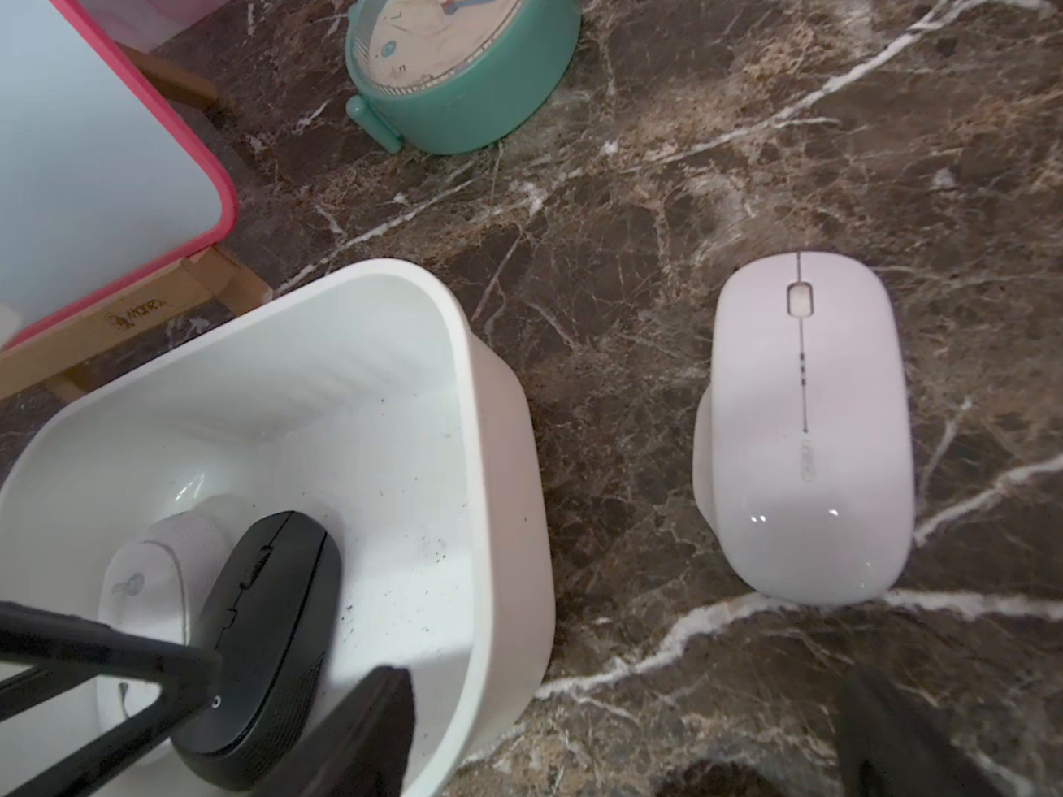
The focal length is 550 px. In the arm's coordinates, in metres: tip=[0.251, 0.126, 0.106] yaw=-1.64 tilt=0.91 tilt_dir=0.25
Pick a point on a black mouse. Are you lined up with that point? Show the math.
Black mouse: at (271, 610)
Where the gripper would land if lowered vertically: (727, 663)
Gap right in the image ≈ -0.172 m
Gap up in the image ≈ 0.013 m
Image right, in the arm's axes = (cos(yaw), sin(yaw)) = (cos(-1.64), sin(-1.64)) = (-0.069, -0.998)
Image up, in the arm's axes = (-sin(yaw), cos(yaw)) = (0.998, -0.069)
Move = gap right * image right + gap up * image up = -0.172 * (-0.069, -0.998) + 0.013 * (0.998, -0.069) = (0.025, 0.171) m
New position = tip + move = (0.251, 0.126) + (0.025, 0.171) = (0.276, 0.297) m
Length of the move = sqrt(0.025^2 + 0.171^2) = 0.173 m
Lined up (within 0.02 m)? 0.173 >= 0.02, so no
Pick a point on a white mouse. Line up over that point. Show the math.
White mouse: at (801, 481)
Where the gripper would land if lowered vertically: (727, 663)
Gap right in the image ≈ 0.031 m
Gap up in the image ≈ 0.046 m
Image right, in the arm's axes = (cos(yaw), sin(yaw)) = (cos(-1.64), sin(-1.64)) = (-0.069, -0.998)
Image up, in the arm's axes = (-sin(yaw), cos(yaw)) = (0.998, -0.069)
Move = gap right * image right + gap up * image up = 0.031 * (-0.069, -0.998) + 0.046 * (0.998, -0.069) = (0.044, -0.034) m
New position = tip + move = (0.251, 0.126) + (0.044, -0.034) = (0.295, 0.092) m
Length of the move = sqrt(0.044^2 + (-0.034)^2) = 0.056 m
Lined up before moving (within 0.02 m)? 0.056 >= 0.02, so no
